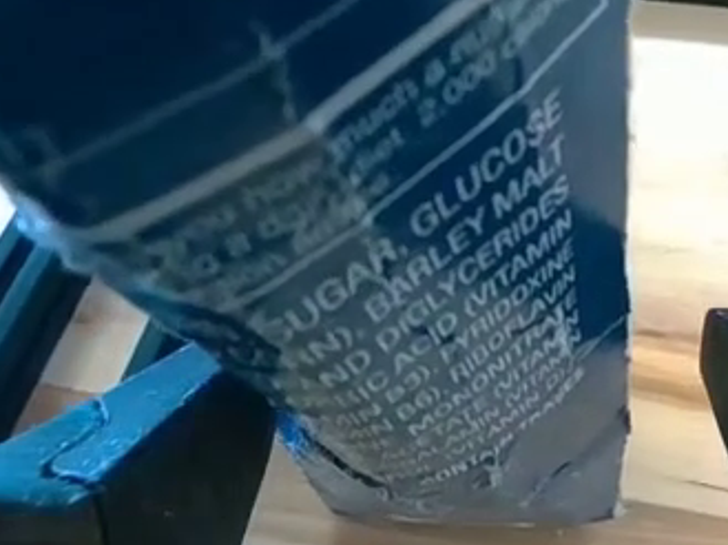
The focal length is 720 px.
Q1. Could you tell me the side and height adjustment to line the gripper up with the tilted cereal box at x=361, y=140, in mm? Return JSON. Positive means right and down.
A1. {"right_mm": -15, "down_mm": -41}

